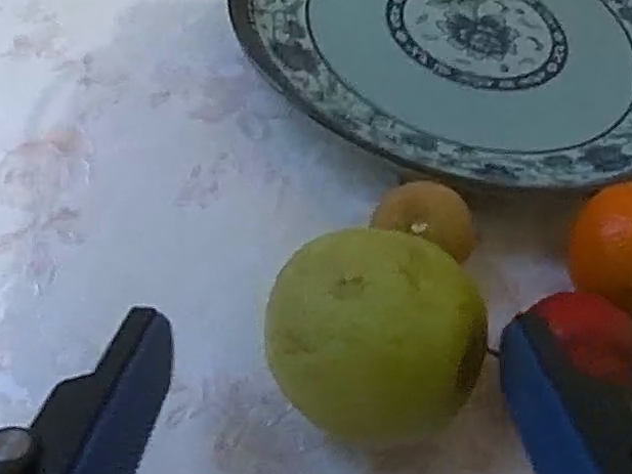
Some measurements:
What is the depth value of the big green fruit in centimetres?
About 9.9 cm.
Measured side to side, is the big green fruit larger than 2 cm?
Yes
